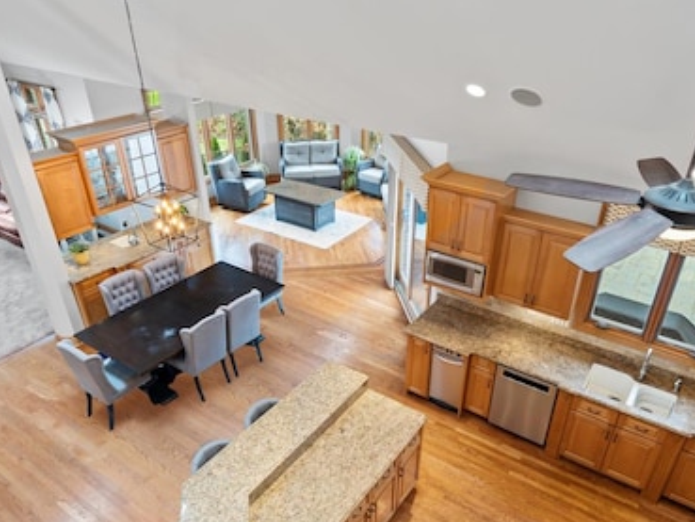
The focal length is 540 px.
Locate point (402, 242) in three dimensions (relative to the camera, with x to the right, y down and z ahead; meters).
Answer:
(0.80, -0.25, 7.84)

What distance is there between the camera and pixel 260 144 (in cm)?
1268

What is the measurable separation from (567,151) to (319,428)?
2.91 meters

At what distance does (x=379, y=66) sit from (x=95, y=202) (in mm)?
4716

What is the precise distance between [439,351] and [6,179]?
16.3ft

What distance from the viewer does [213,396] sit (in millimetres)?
6149

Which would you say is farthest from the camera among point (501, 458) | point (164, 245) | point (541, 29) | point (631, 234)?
point (164, 245)

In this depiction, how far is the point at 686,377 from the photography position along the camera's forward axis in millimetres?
4723

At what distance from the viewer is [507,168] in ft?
16.7

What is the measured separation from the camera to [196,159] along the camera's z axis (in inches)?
337

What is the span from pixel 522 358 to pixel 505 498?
129 centimetres

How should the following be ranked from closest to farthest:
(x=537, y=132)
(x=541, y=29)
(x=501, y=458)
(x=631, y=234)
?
1. (x=631, y=234)
2. (x=541, y=29)
3. (x=537, y=132)
4. (x=501, y=458)

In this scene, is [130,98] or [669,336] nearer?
[669,336]

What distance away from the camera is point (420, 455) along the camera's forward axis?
16.4 ft

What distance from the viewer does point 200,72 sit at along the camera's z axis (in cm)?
600

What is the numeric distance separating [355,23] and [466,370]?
3.36 m

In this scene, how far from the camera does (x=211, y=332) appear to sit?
230 inches

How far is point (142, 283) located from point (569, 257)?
5.94m

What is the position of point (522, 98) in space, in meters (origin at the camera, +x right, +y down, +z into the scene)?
(1.20, -1.09, 3.77)

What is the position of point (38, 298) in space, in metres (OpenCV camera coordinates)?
(-4.44, 0.57, 8.02)

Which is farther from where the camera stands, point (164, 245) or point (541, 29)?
point (164, 245)

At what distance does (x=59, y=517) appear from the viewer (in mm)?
4710
